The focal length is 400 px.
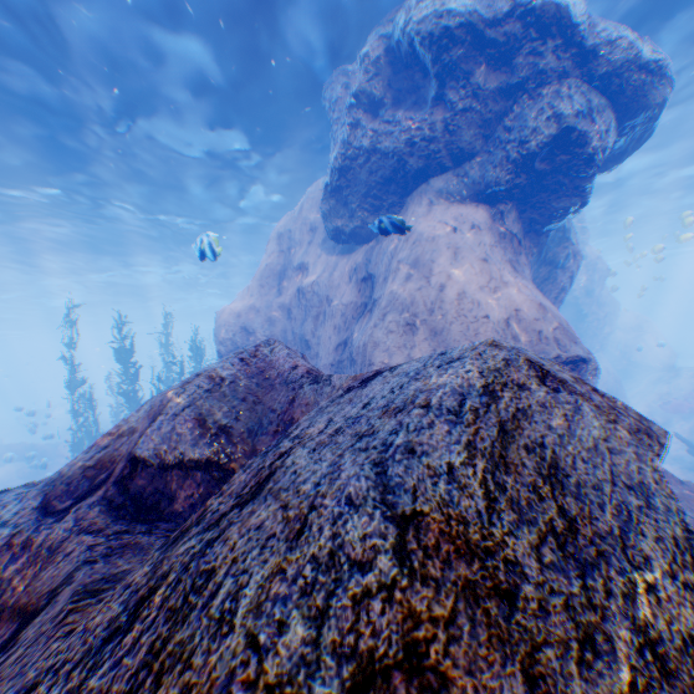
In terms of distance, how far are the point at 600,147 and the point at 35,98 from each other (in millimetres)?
13216

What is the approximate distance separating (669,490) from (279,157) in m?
15.7

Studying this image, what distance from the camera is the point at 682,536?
4.59 ft

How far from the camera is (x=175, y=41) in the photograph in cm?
925

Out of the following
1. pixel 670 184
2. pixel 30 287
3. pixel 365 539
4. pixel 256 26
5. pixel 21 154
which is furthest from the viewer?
pixel 30 287

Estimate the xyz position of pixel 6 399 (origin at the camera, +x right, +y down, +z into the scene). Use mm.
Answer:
(-49162, 7780, 57309)

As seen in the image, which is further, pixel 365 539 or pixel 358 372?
pixel 358 372

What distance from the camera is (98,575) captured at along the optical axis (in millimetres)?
1819

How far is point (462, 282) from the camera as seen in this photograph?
707 centimetres

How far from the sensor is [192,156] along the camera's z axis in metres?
14.1

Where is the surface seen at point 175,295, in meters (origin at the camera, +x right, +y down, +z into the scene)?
(-16.63, -4.91, 39.05)

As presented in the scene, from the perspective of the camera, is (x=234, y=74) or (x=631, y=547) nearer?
(x=631, y=547)

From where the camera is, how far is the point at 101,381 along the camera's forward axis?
62873 millimetres

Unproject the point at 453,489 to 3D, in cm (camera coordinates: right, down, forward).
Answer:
(33, 45, 123)

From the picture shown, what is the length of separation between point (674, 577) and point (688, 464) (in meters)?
20.1

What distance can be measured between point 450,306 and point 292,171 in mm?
11698

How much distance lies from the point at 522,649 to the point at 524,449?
0.65m

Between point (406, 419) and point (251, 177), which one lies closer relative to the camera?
point (406, 419)

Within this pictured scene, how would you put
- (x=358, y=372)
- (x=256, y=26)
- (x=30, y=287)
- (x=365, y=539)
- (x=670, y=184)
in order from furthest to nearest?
(x=30, y=287) > (x=670, y=184) > (x=256, y=26) > (x=358, y=372) > (x=365, y=539)

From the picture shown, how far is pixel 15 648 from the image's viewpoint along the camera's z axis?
1.52 m

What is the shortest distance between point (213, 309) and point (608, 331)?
42509 mm

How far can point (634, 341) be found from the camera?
29717 mm

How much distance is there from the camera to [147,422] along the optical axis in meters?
3.23
